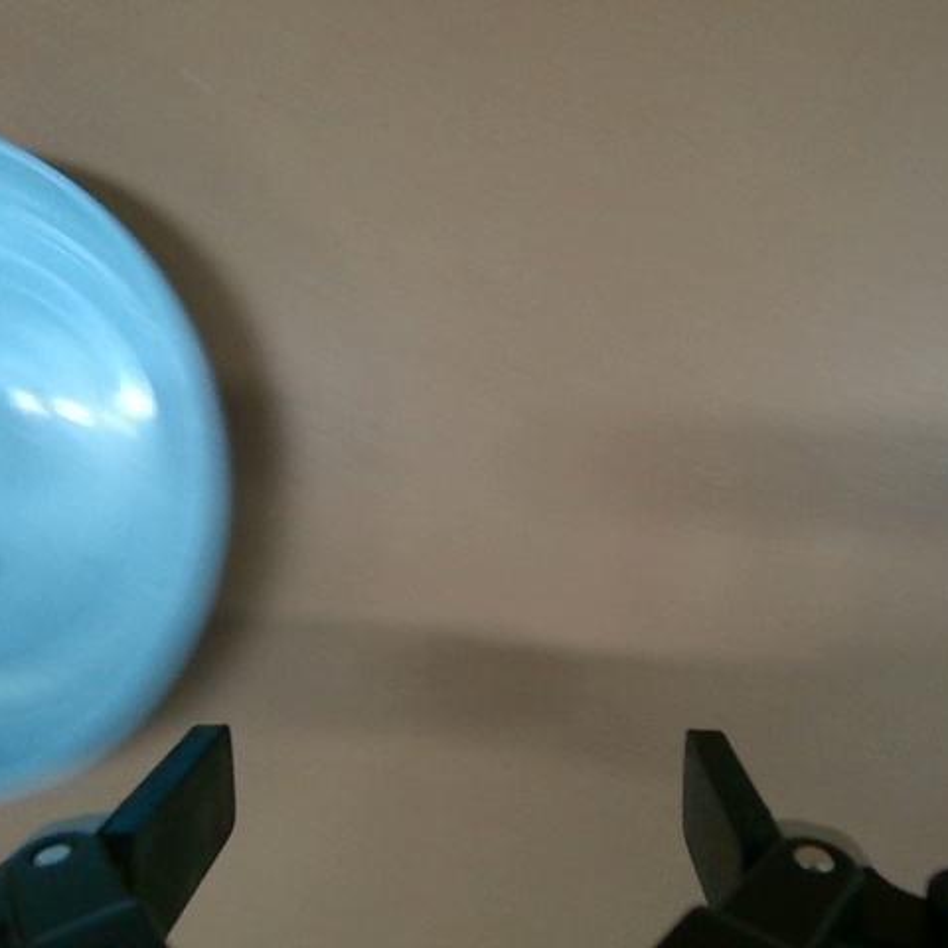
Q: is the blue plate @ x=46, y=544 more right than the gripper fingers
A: No
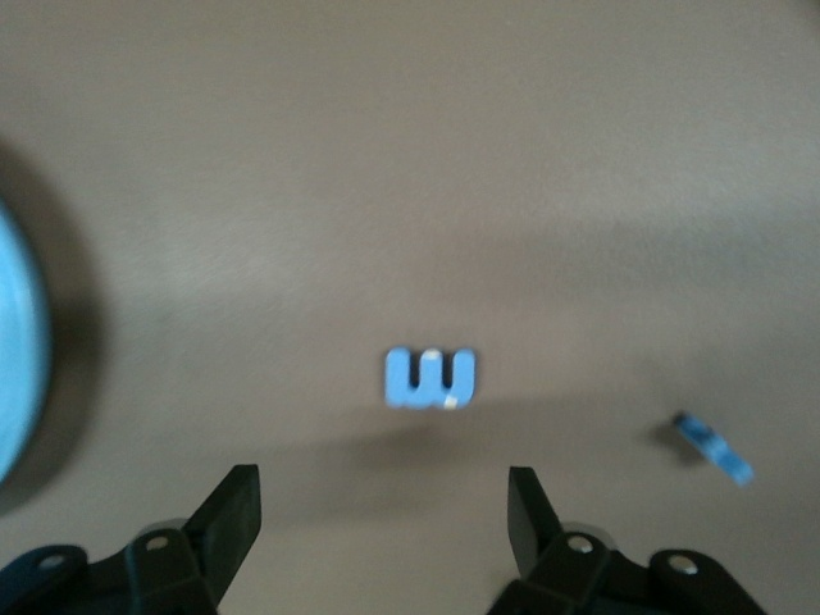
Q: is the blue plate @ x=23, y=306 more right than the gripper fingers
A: No
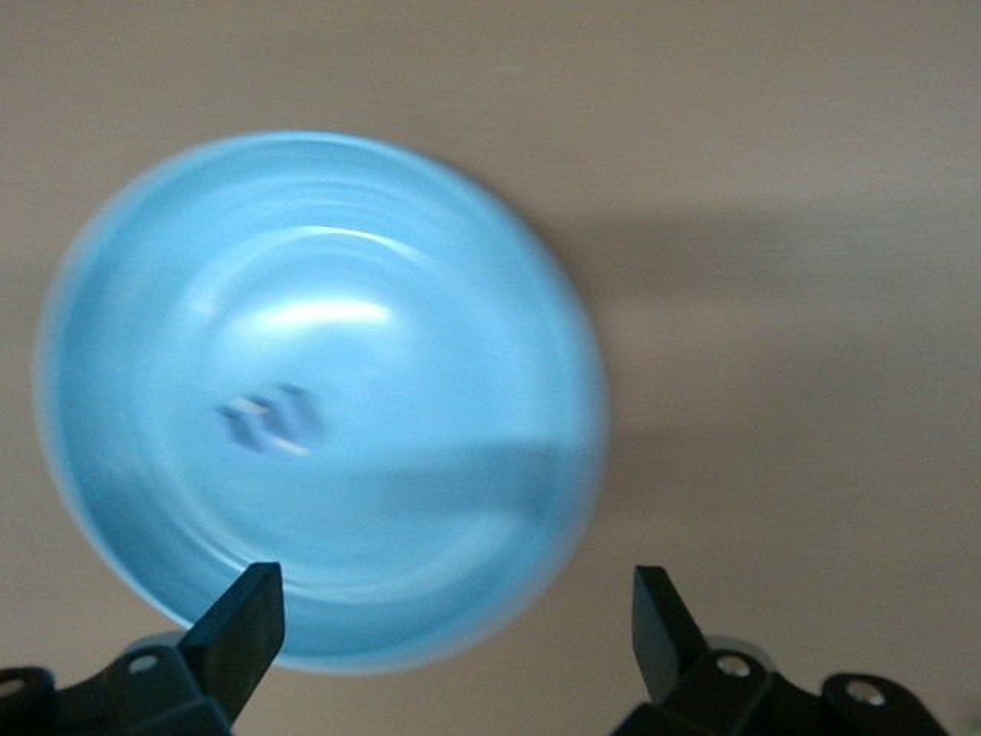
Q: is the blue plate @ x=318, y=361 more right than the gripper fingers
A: No
